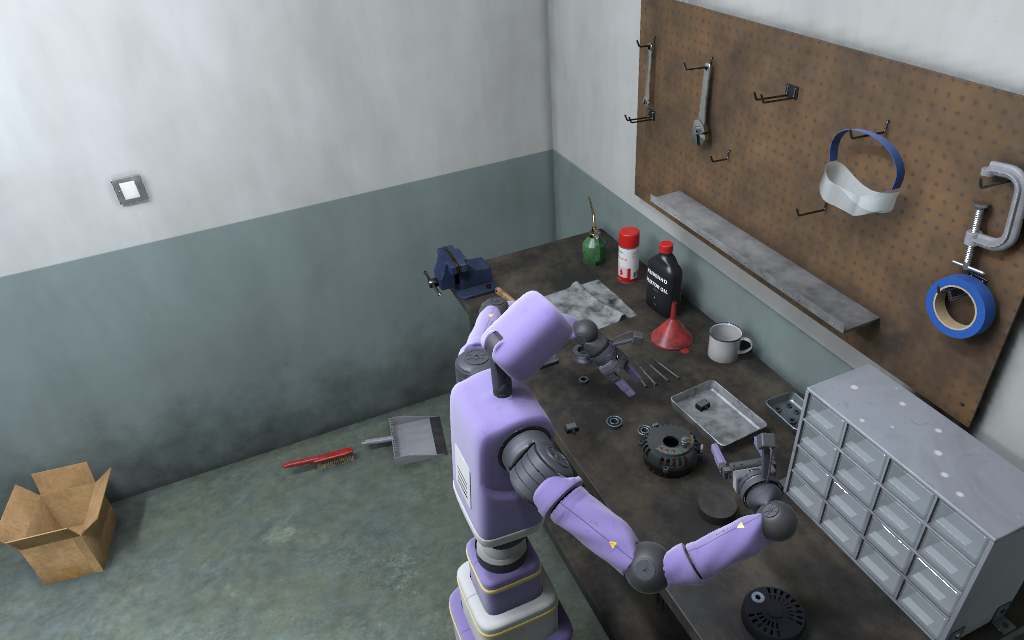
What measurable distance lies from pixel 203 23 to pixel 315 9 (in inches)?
13.17

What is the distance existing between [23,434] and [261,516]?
2.898 feet

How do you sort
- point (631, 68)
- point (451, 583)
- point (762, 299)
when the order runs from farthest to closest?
point (451, 583), point (631, 68), point (762, 299)

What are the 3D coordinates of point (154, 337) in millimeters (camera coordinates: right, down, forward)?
(-1292, 63, 2545)

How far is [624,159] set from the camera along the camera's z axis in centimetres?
229.9

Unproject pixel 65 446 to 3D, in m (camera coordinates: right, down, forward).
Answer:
(-1.663, 0.471, 2.623)

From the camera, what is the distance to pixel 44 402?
2.506m

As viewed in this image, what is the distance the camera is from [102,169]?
2200 mm

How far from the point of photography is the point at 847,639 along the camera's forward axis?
126.1 cm

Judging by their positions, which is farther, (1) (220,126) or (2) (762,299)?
(1) (220,126)

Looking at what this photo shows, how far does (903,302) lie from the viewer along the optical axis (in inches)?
54.77

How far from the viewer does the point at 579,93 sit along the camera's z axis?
8.070ft

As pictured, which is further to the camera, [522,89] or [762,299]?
[522,89]

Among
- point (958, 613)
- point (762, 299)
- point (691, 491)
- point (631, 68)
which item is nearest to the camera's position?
point (958, 613)

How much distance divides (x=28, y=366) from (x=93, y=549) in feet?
2.251

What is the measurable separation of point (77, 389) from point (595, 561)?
1.918 meters

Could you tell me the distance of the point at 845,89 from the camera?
1.377 meters

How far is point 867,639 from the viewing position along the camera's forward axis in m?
1.258

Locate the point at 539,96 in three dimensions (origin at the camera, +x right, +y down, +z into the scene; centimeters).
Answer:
(10.4, -84.5, 266.2)

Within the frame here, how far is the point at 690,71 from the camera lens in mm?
1811

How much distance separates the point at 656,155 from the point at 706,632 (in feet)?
4.314

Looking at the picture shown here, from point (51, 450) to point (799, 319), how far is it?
2.613 m

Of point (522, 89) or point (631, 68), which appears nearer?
point (631, 68)
